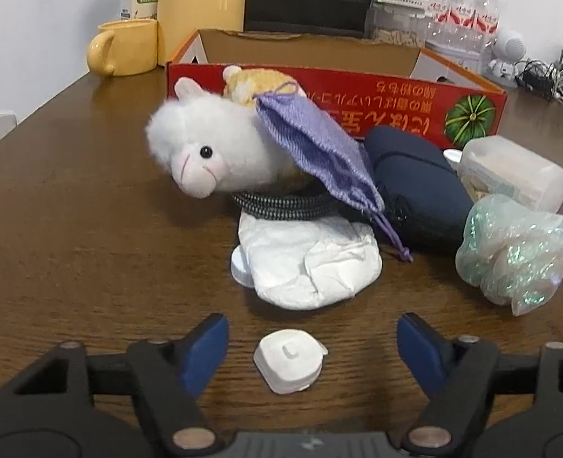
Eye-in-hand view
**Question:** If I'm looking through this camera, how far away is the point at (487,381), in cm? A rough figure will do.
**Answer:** 8

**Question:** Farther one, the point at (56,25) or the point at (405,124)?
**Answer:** point at (56,25)

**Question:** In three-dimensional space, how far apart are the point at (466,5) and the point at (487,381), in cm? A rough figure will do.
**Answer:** 88

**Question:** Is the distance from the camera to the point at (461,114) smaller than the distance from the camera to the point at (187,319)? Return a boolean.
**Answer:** False

